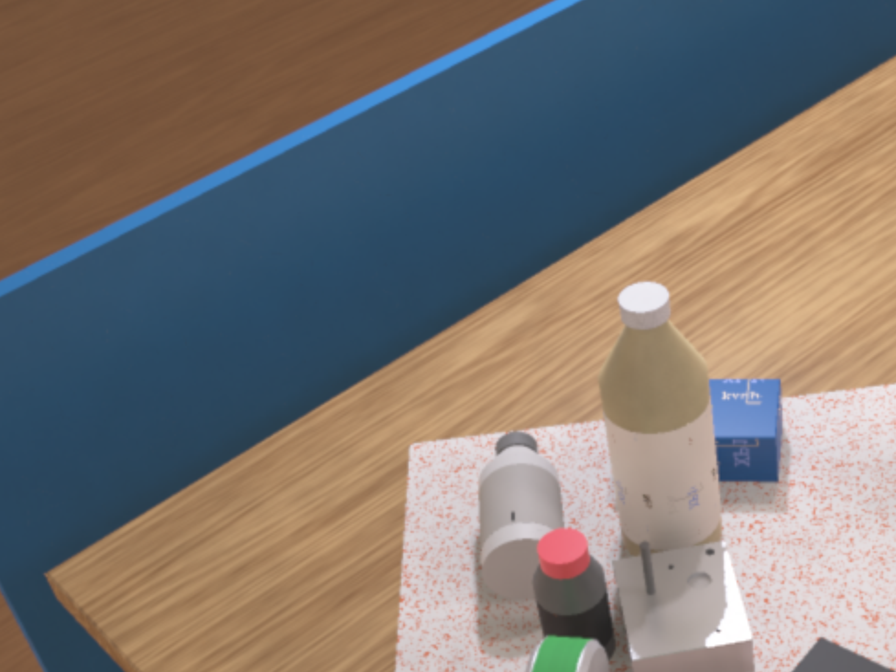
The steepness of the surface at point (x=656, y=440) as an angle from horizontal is 90 deg.
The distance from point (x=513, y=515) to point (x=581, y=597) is 10 cm.
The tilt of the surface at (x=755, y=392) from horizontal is 0 deg.
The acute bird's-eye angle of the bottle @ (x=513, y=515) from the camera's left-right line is 89 deg.
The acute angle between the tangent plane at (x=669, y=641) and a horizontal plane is 0 deg.
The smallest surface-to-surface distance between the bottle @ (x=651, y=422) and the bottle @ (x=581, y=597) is 6 cm.
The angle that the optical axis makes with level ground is 36 deg.
